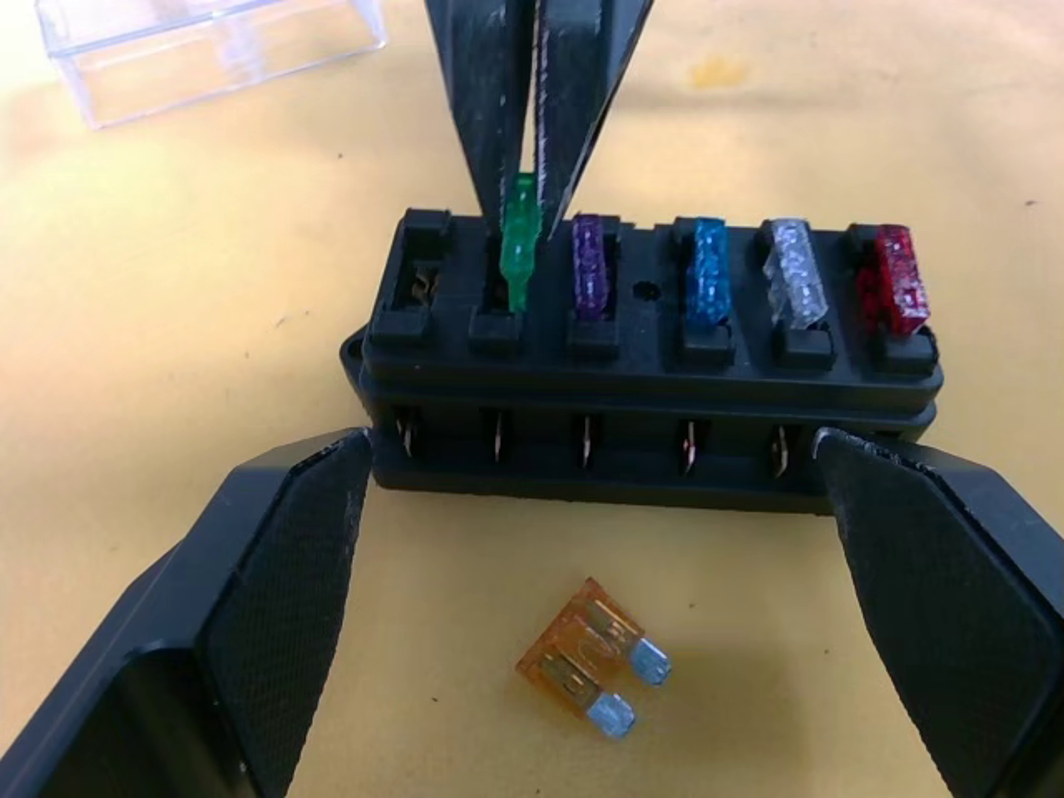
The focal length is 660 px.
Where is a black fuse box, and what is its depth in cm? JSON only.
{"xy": [537, 403], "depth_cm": 10.5}
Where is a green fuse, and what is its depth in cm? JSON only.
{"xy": [522, 223], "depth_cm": 10.0}
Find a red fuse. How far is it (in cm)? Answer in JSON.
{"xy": [900, 298], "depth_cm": 9.9}
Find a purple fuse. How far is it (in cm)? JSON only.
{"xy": [589, 241], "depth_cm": 10.6}
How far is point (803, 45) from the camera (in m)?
0.21
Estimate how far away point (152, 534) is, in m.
0.12
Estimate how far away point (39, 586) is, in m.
0.11
